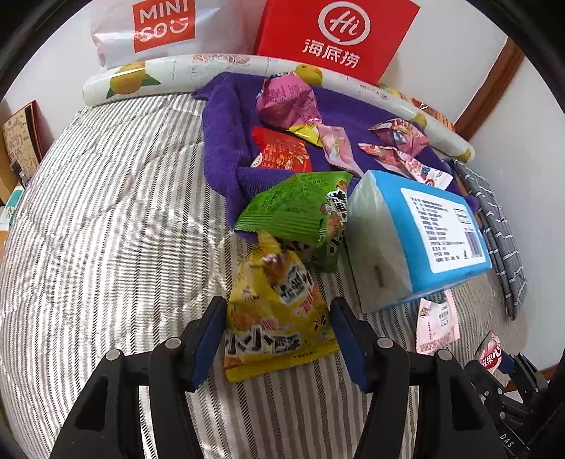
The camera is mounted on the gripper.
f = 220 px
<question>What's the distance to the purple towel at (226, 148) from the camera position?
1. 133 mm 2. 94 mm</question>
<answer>1</answer>
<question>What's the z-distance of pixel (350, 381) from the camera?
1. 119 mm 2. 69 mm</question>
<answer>1</answer>
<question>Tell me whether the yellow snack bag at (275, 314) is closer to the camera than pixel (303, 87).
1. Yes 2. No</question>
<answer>1</answer>
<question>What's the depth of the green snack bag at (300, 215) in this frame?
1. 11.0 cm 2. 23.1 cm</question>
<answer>1</answer>
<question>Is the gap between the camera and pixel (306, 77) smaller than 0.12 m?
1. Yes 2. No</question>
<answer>2</answer>
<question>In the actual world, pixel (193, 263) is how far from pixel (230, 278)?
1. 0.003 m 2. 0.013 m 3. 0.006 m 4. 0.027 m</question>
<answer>4</answer>
